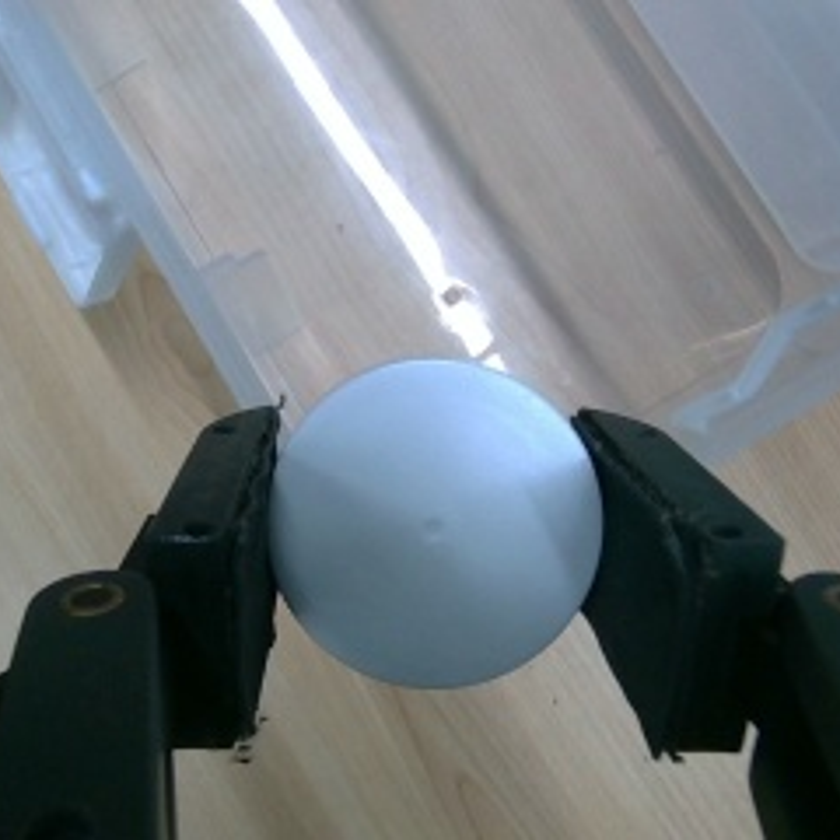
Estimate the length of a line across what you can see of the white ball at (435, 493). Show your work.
Physical size ≈ 3.8 cm
Opposite edges: (435, 362), (435, 687)
Apparent size = 687 - 362 = 325 px
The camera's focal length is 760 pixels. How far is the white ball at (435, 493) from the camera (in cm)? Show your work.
Distance = focal length × physical size / apparent size = 760 × 3.8 / 325 = 8.9 cm
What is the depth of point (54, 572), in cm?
27.6
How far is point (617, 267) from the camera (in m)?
0.28
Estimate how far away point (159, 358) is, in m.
0.28
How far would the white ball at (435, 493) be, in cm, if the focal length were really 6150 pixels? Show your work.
Distance = focal length × physical size / apparent size = 6150 × 3.8 / 325 = 71.9 cm
